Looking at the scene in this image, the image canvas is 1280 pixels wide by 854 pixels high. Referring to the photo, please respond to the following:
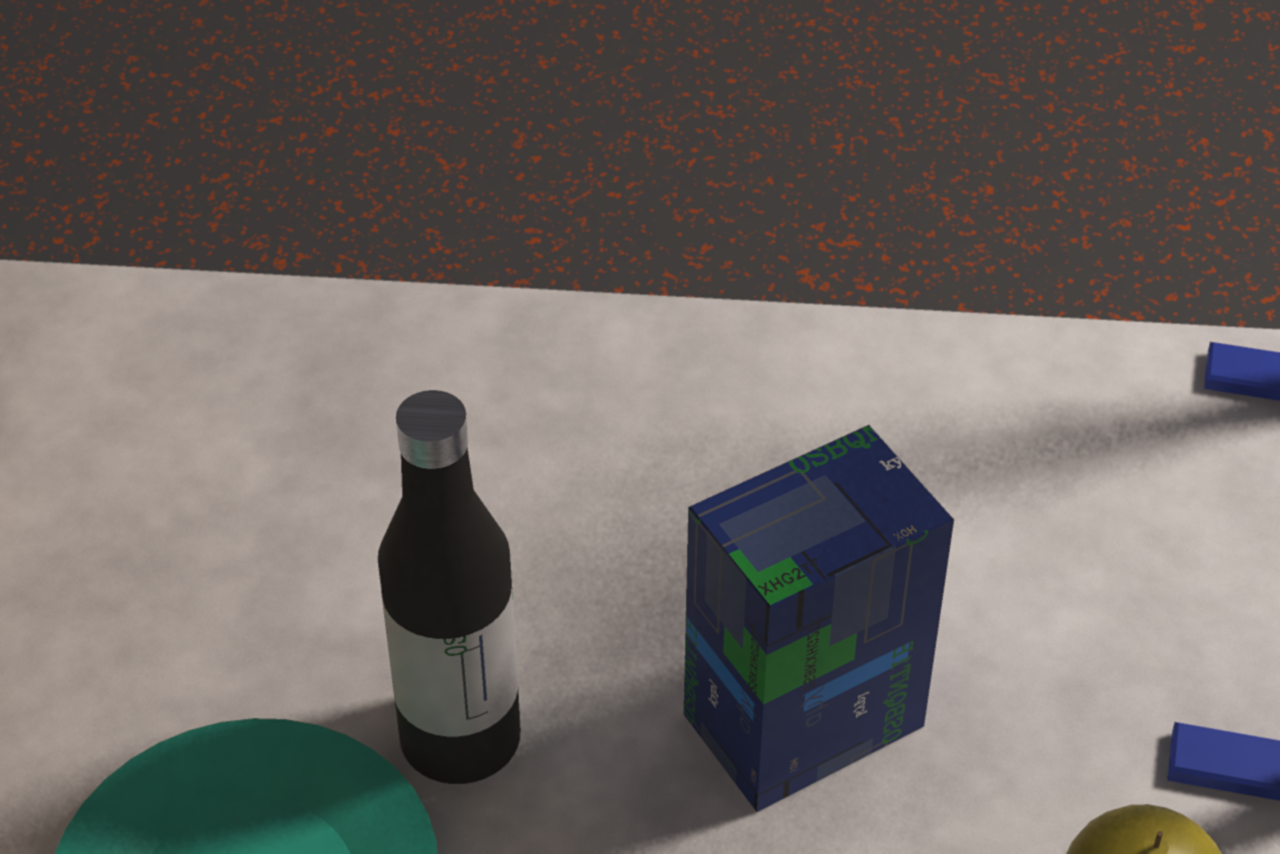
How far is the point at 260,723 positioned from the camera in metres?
1.199

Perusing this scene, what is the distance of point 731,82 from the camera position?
98.82 inches

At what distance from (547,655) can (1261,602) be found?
0.369 meters

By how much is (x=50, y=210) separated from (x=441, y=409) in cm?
143.2

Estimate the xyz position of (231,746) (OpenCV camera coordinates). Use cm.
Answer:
(-19.8, 15.5, 119.4)

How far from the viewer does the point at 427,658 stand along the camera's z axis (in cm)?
112.2

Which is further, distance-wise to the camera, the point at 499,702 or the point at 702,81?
the point at 702,81

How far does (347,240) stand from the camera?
2351 mm

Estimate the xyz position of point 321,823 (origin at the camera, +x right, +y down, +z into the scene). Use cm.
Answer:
(-15.2, 18.9, 117.5)

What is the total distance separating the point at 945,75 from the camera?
251.8 centimetres

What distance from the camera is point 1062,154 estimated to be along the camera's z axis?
2.435 metres

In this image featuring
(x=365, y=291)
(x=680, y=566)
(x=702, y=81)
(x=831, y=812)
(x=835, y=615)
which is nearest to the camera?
(x=835, y=615)

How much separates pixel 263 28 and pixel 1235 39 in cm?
101.2

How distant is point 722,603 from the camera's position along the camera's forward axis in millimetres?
1115

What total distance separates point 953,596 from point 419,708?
0.965 ft

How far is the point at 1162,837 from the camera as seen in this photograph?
3.582 feet

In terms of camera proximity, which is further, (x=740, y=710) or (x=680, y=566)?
(x=680, y=566)

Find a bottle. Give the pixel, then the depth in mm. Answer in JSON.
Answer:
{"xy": [448, 604], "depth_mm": 1093}
